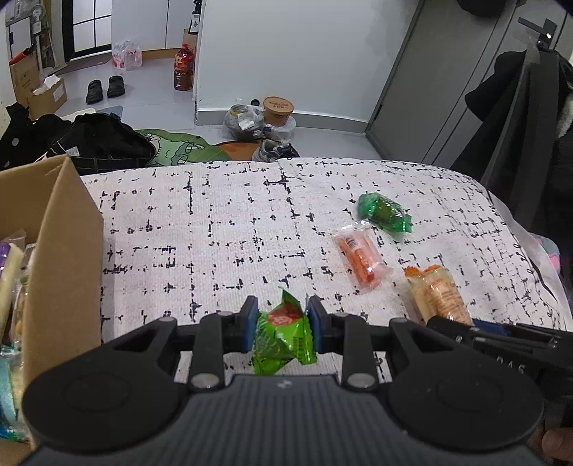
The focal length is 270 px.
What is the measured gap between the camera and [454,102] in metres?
0.81

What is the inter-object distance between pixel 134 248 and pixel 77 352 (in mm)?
123

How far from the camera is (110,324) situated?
0.17 meters

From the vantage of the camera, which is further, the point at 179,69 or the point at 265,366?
the point at 179,69

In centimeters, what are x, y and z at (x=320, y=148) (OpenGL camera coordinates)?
(17.2, 43.3, -121.6)

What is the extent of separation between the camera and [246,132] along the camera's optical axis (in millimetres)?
1066

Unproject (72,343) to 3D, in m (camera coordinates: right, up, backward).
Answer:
(-0.121, -0.059, -0.108)

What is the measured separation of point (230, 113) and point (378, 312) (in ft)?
3.38

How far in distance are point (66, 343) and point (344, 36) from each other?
1338 mm

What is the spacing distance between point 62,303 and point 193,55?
5.041 ft

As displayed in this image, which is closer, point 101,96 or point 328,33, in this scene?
point 328,33

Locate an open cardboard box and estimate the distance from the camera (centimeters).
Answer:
(61, 244), 11.9 centimeters

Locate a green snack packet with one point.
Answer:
[283,333]

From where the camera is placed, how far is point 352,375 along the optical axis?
0.06 meters

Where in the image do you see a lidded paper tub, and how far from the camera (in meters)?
[278, 108], 1.049 meters

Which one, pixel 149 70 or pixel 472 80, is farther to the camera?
pixel 149 70

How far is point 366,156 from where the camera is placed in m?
1.27

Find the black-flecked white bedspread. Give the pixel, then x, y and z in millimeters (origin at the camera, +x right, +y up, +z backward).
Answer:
(215, 233), at (-64, 5, -242)

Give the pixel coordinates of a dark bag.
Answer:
(100, 143)

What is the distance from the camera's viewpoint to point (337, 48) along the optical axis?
0.98 m

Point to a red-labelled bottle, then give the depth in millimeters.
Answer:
[183, 72], 1212 millimeters

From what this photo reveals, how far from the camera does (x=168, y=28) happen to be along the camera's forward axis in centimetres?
147.4

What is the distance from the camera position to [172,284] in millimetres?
205
